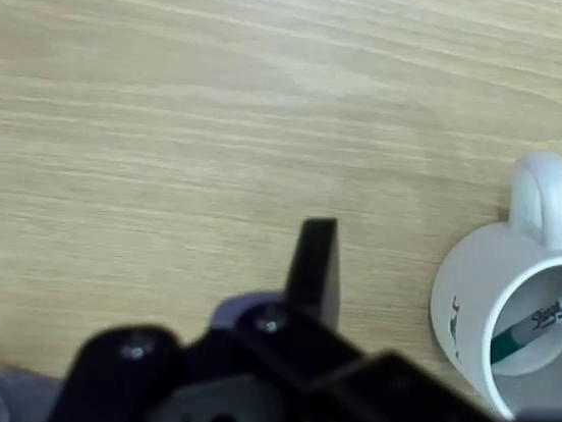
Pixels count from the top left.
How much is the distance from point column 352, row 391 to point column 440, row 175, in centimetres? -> 35.2 cm
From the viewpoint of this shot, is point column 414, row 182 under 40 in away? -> Yes
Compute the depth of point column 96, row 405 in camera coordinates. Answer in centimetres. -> 10.2 cm
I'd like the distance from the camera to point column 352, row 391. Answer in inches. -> 3.6 in
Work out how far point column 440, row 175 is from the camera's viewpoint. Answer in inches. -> 17.0 in
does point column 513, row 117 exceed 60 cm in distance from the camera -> No
